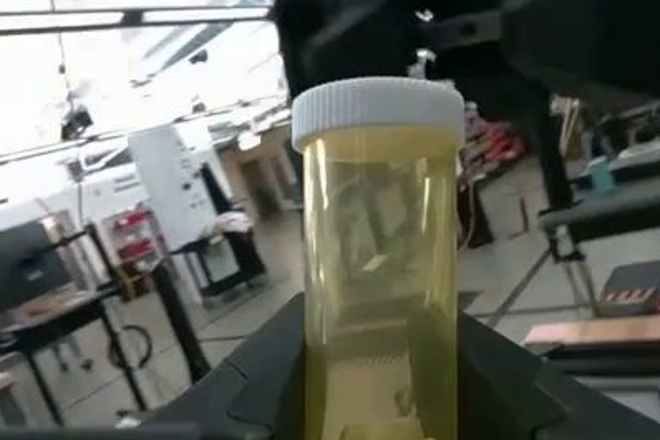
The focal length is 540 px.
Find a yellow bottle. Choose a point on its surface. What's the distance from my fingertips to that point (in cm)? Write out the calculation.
Where the fingertips would meet: pixel (368, 316), depth ≈ 11.0 cm
Yellow bottle: pixel (377, 127), depth ≈ 8.0 cm
Forward = object depth - fingertip depth = 8.0 - 11.0 = -3.0 cm
Right of the fingertips ≈ -0.1 cm
Down from the fingertips ≈ -3.3 cm
Straight-line distance = sqrt(forward^2 + right^2 + down^2) = sqrt((-3.0)^2 + (-0.1)^2 + (-3.3)^2) = 4.5 cm
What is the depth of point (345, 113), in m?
0.080
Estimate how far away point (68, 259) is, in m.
3.140
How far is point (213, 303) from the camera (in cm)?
558.2
